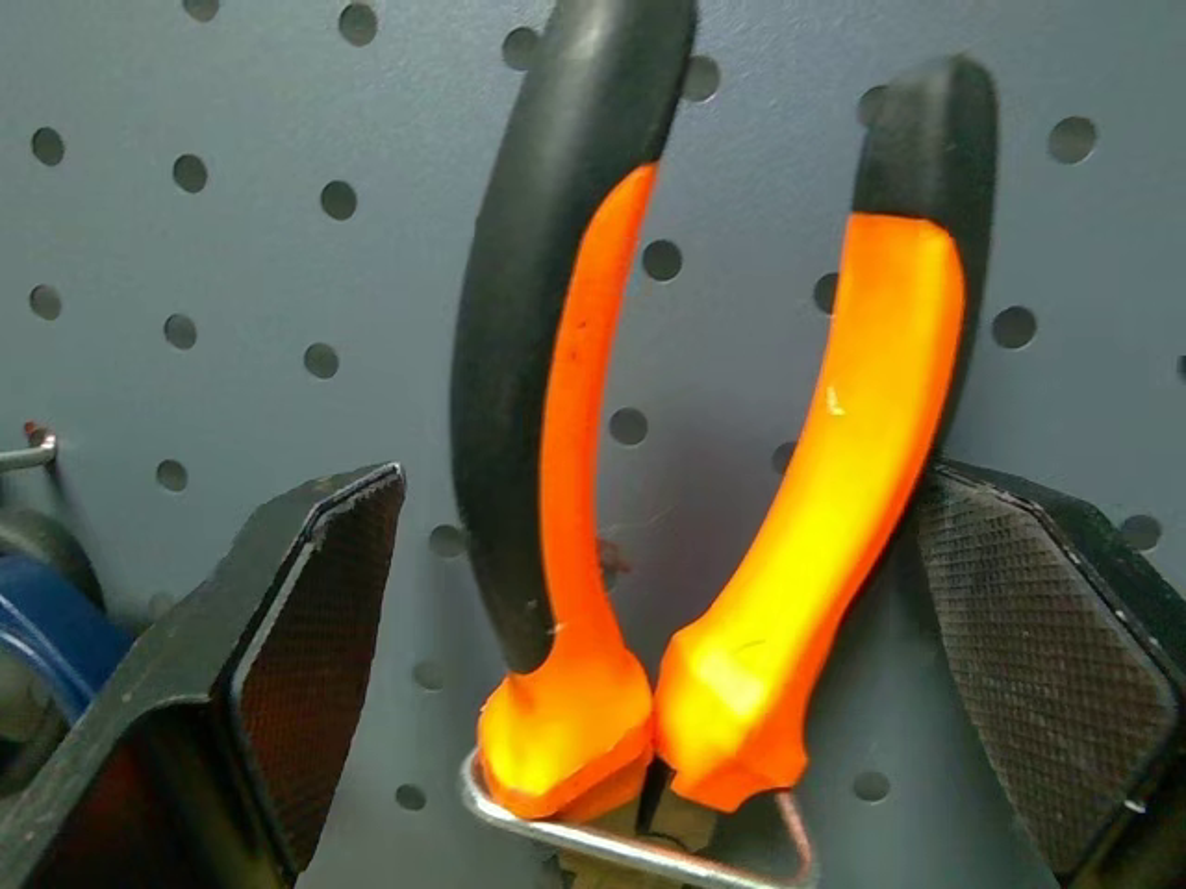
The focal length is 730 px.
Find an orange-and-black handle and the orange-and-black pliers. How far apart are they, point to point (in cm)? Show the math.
Orange-and-black handle: at (738, 671), depth ≈ 9.2 cm
Orange-and-black pliers: at (575, 726), depth ≈ 8.8 cm
Difference in the image plane ≈ 2.1 cm
Depth difference = 9.2 − 8.8 = 0.4 cm
Straight-line distance = √(difference in the image plane² + depth difference²) = √(2.1² + 0.4²) = 2.1 cm
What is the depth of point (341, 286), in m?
0.12
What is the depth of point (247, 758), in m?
0.06
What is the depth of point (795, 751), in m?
0.10
